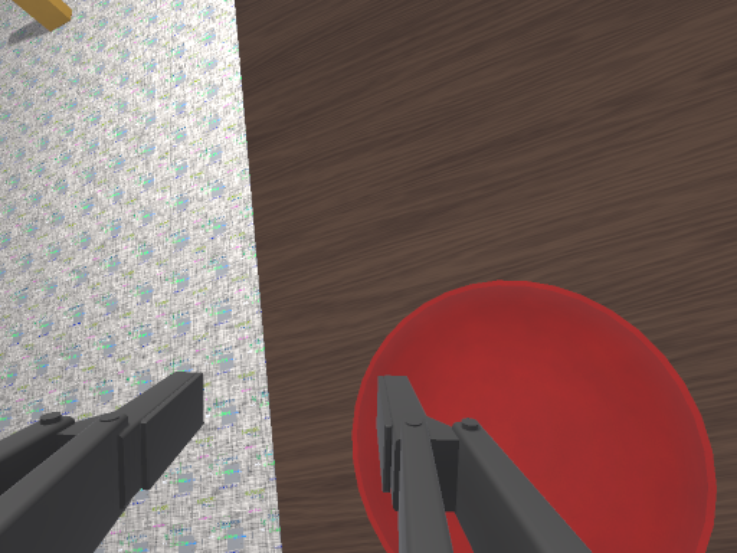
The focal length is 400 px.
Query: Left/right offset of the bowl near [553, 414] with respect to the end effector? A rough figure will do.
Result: Right: 15 centimetres.
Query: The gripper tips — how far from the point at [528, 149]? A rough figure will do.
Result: ~27 centimetres.
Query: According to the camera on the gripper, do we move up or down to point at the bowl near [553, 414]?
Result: Down.
